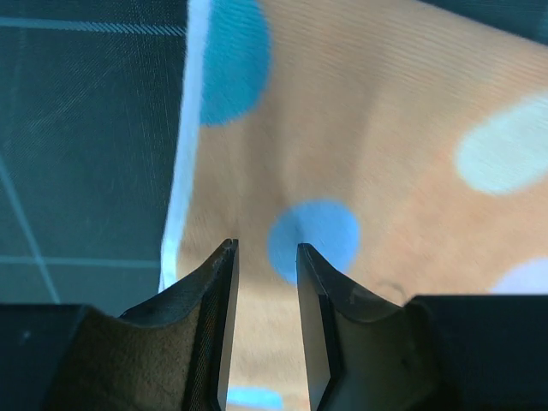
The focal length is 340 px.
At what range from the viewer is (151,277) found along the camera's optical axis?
0.585 feet

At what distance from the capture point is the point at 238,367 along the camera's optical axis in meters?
0.21

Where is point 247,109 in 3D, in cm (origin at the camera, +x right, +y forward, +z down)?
(-1.0, 13.0, -3.8)

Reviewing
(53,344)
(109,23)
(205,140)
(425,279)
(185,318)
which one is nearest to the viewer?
(53,344)

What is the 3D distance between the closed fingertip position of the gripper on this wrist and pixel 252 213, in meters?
0.02

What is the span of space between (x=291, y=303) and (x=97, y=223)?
0.11 meters

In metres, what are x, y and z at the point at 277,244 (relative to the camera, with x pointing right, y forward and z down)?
(0.001, 0.166, 0.018)

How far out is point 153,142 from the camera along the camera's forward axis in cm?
13.8

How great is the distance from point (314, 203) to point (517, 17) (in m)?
0.10

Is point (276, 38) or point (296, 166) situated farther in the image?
point (296, 166)

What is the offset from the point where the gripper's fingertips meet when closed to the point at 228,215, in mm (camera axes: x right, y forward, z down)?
(-18, 8, -15)

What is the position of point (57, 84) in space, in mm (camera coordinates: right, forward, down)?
(-82, 125, -46)

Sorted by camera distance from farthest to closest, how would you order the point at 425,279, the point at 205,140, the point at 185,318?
1. the point at 425,279
2. the point at 205,140
3. the point at 185,318

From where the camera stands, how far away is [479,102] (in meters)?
0.13

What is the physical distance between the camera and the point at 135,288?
183 millimetres

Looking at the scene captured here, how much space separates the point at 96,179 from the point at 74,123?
0.03m

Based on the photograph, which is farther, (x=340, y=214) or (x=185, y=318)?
(x=340, y=214)

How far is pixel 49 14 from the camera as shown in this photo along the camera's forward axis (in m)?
0.11

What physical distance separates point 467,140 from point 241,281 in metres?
0.12

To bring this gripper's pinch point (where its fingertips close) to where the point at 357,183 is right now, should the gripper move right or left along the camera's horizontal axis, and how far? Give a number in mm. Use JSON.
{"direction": "right", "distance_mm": 40}

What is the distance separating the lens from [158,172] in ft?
0.47

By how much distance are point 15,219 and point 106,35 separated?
10.1 centimetres

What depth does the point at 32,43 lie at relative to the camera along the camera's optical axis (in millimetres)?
117

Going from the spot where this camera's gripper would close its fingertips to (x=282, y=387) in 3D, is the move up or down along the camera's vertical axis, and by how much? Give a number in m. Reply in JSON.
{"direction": "down", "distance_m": 0.101}

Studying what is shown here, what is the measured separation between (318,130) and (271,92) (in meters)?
0.02

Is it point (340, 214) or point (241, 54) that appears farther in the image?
point (340, 214)

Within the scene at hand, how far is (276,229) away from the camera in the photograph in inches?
6.35
